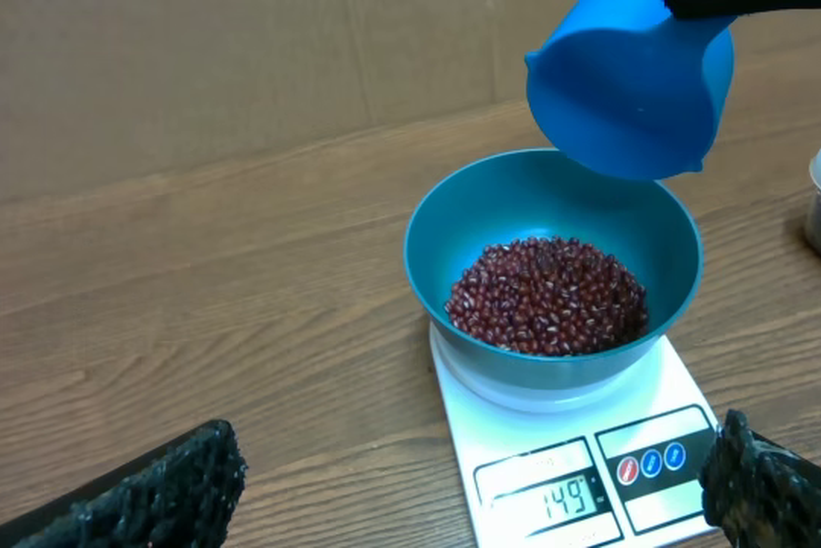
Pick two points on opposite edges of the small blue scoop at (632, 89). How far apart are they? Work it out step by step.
Physical size ≈ 8.6 cm
Endpoints: (528, 86), (728, 92)
Size in the image = sqrt((728 - 528)^2 + (92 - 86)^2) = 200 px
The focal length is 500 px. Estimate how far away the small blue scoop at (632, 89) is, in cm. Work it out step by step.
Distance from the camera = focal length * physical size / size in the image = 500 * 8.6 / 200 = 21.5 cm
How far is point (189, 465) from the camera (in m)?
0.080
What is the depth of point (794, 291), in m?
0.377
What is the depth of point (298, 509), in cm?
28.9
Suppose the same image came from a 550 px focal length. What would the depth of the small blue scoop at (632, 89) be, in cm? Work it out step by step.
Distance from the camera = focal length * physical size / size in the image = 550 * 8.6 / 200 = 23.6 cm
